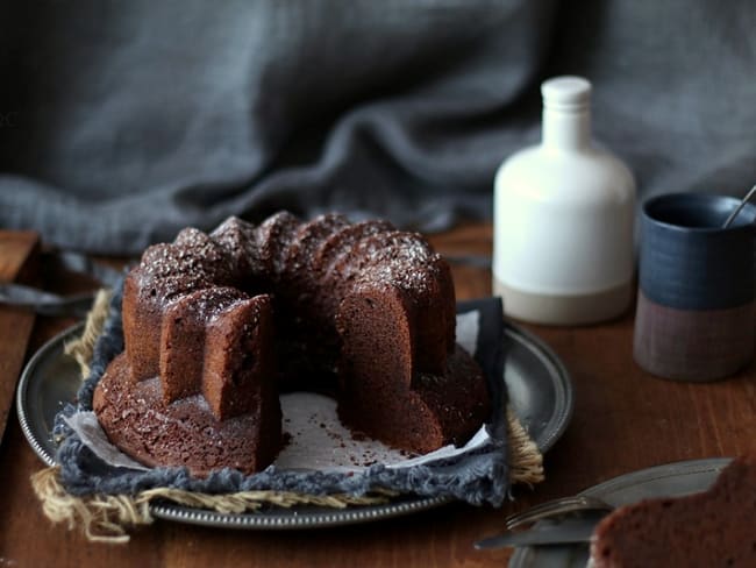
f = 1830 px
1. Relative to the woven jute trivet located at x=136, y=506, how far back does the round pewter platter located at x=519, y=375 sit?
About 14.5 centimetres further away.
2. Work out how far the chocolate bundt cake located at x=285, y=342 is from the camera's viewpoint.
About 108.3 centimetres.
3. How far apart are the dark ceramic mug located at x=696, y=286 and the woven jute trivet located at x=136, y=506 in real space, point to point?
Close to 35.9 centimetres.
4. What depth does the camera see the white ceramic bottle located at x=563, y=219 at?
Somewhere near 116.6 centimetres.
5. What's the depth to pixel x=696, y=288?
It's 107.9 centimetres away.
